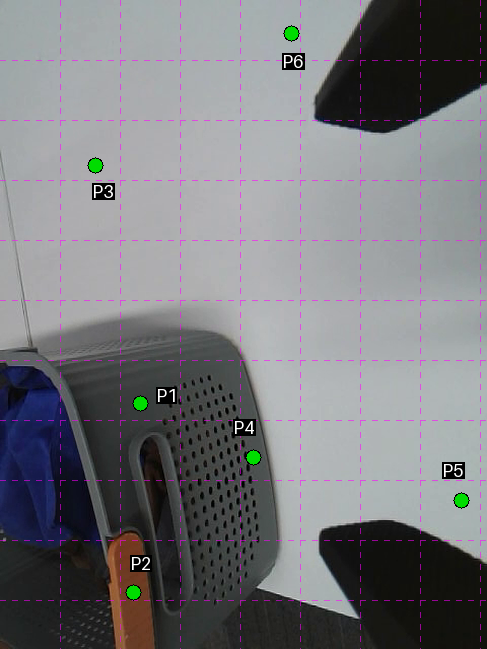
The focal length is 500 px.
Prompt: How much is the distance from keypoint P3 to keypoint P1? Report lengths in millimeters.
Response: approx. 320 mm

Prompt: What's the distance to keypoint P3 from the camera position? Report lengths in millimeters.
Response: approx. 553 mm

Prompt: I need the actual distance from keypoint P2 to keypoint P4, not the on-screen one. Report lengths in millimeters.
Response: approx. 155 mm

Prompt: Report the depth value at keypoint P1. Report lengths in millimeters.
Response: approx. 345 mm

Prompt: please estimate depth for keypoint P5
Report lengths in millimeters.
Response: approx. 350 mm

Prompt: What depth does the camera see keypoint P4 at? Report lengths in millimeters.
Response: approx. 427 mm

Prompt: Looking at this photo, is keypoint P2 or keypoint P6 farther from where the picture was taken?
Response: keypoint P6

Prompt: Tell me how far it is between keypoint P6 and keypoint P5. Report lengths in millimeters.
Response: approx. 364 mm

